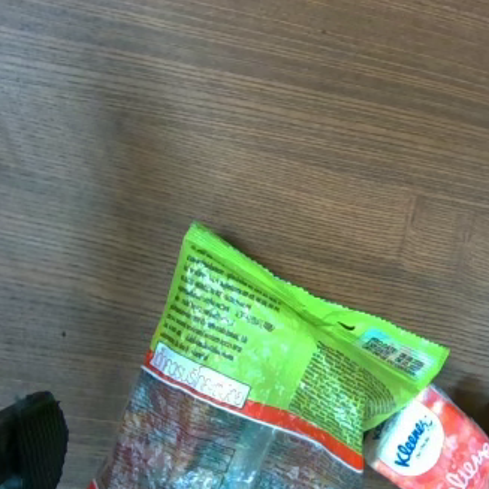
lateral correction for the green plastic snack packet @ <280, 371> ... left
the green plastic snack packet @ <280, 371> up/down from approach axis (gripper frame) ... down 7.7 cm
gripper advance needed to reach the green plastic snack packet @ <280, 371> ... 10.4 cm
